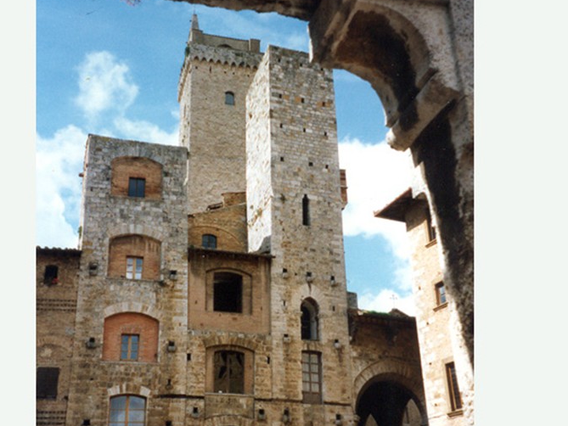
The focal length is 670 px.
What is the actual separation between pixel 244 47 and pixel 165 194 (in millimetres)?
22406

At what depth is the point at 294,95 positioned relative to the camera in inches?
992

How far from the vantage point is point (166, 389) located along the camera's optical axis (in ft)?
62.4

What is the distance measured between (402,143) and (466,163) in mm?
688

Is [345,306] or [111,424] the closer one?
[111,424]

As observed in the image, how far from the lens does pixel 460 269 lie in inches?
150

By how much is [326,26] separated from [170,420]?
16.4m

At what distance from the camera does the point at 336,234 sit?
914 inches

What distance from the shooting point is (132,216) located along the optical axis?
2111 cm

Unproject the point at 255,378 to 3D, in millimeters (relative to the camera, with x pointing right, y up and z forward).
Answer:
(-872, -5026, 19964)

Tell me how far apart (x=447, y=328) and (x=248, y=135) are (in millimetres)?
11735

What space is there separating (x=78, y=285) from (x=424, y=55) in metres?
17.2

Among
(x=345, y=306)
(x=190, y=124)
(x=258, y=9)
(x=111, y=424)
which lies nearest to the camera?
(x=258, y=9)

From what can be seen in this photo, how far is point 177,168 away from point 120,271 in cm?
423

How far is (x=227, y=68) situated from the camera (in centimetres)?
4064

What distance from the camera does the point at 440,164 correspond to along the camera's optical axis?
4.06m

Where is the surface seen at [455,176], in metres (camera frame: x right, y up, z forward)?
(0.98, 0.20, 3.88)

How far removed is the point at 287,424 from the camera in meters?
19.6

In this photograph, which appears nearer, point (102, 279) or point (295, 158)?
point (102, 279)

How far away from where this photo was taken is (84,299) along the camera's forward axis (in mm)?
19398

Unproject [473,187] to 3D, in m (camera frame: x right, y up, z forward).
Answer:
(1.04, 0.14, 3.73)

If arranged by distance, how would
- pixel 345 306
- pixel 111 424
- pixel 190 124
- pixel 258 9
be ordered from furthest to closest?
pixel 190 124, pixel 345 306, pixel 111 424, pixel 258 9
